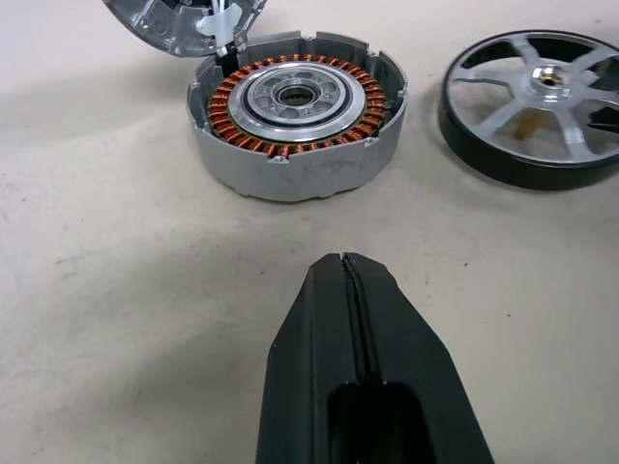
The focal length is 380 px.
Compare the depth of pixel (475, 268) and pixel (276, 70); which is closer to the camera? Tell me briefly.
Pixel (475, 268), I think.
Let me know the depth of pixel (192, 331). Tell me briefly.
Maybe 4.9 in.
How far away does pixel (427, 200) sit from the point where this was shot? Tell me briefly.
6.2 in, roughly.
